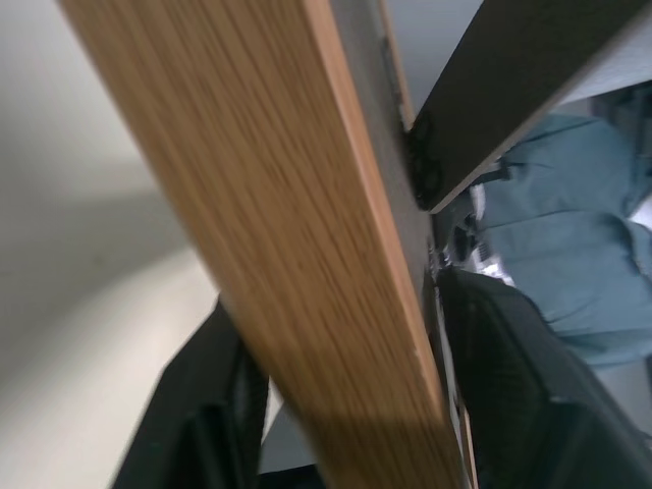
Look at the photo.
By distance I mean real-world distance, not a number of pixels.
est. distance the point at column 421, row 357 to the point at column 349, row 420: 0.017 meters
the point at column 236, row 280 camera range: 0.060 meters
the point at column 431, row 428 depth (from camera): 0.064 meters
